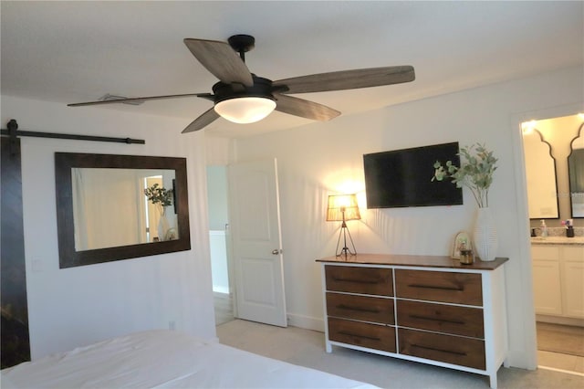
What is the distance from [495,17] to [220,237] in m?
5.27

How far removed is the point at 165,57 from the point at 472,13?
1.71 meters

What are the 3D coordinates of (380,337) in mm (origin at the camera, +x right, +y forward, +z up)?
(768, 3357, -1245)

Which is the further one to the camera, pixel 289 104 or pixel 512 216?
pixel 512 216

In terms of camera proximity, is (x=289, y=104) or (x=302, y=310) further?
(x=302, y=310)

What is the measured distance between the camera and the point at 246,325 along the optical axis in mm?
4668

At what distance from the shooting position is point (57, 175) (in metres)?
3.04

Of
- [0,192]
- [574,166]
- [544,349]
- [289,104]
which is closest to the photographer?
[289,104]

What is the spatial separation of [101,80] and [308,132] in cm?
233

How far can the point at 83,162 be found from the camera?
3.20 m

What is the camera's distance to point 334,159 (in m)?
4.23

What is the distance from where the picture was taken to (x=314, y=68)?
8.73 feet

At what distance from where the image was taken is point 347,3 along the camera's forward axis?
178 centimetres

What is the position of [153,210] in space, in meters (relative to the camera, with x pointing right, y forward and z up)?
(-1.31, 3.64, -0.15)

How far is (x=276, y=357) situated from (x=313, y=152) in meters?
2.19

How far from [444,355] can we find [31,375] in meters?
2.73

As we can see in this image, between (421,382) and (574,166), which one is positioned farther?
(574,166)

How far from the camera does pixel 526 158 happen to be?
4.43 metres

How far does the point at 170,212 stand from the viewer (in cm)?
377

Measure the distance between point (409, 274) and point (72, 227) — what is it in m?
2.77

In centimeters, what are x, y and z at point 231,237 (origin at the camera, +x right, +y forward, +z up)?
(-79, 502, -57)

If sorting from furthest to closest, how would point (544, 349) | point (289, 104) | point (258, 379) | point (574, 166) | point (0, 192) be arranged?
point (574, 166) > point (544, 349) > point (0, 192) > point (289, 104) > point (258, 379)

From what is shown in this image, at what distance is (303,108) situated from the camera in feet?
7.51
